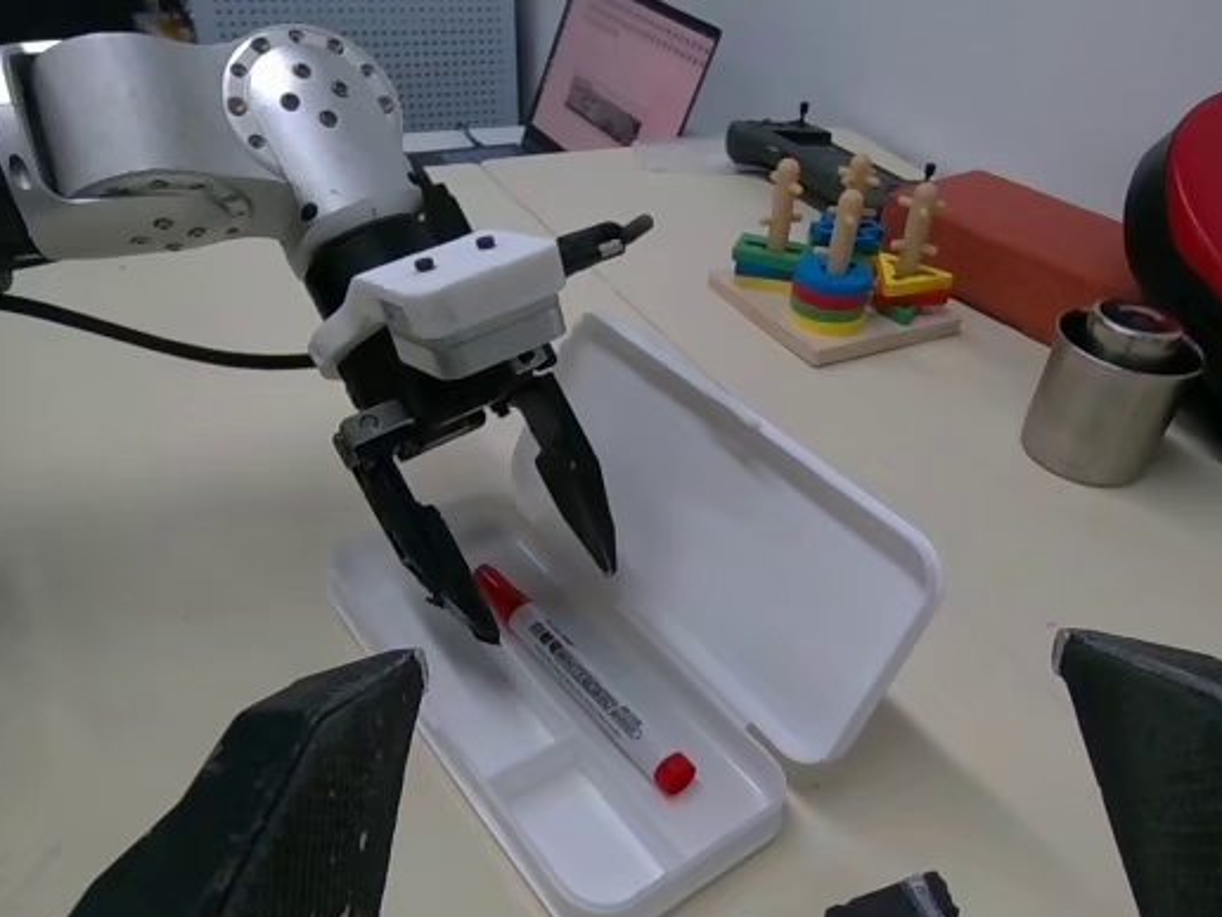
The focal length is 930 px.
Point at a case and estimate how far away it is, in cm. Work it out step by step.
Location: (759, 617)
Endpoints: (459, 786), (809, 453)
Apparent size = √((809 − 459)² + (786 − 453)²) = 483 px
True size ≈ 16.3 cm
Distance from the camera = focal length × true size / apparent size = 930 × 16.3 / 483 = 31.4 cm
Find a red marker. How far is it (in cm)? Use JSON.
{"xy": [543, 640], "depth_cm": 36.0}
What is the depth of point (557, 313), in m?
0.278
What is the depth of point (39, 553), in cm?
38.2
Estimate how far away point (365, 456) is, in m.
0.302
